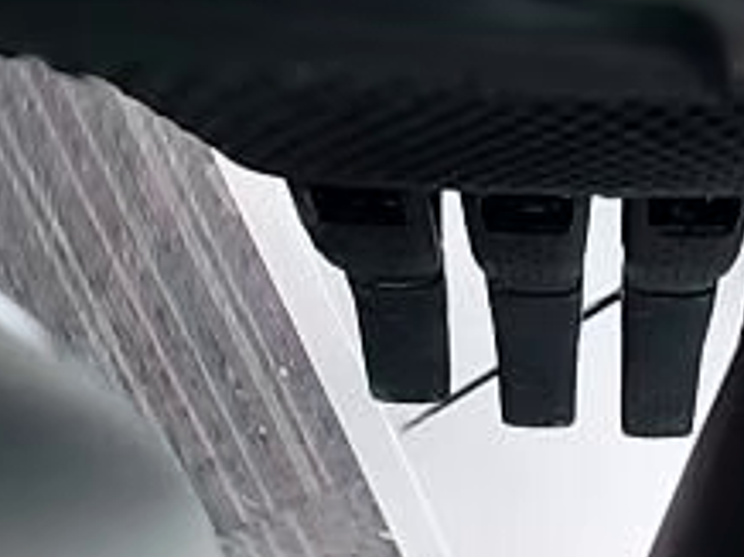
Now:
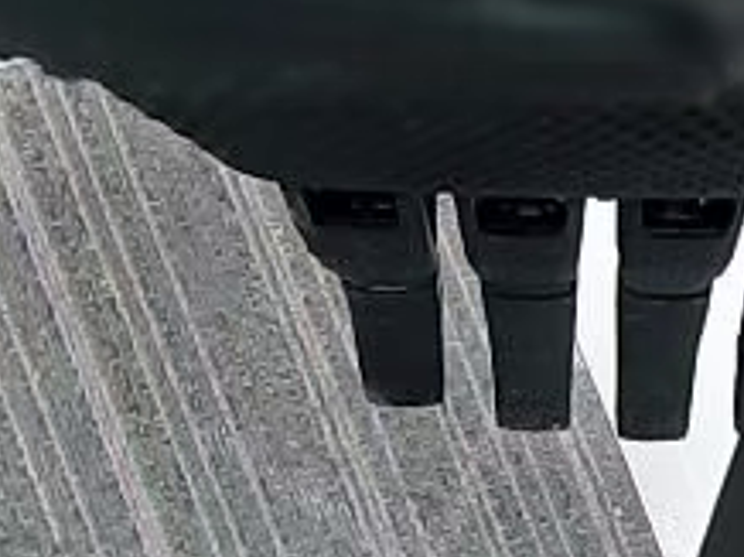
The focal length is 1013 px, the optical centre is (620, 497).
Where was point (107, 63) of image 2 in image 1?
on the gripper
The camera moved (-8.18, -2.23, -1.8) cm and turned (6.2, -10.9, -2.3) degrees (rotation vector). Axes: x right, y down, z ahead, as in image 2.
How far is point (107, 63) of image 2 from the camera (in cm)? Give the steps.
In image 1: it moves with the camera, so can't triangulate
Depth by eye ≈ 6.2 cm
